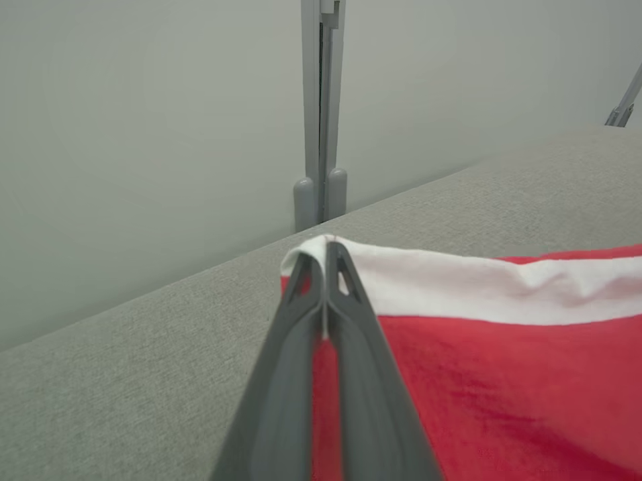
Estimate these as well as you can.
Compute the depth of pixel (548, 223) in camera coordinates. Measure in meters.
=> 0.300 meters
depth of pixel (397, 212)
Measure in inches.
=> 12.9 inches
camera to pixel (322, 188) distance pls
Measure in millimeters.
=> 571 millimeters
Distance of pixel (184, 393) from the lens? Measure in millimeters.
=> 193 millimeters
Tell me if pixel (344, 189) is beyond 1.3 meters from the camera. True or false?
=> false
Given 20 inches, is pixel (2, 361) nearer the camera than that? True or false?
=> true
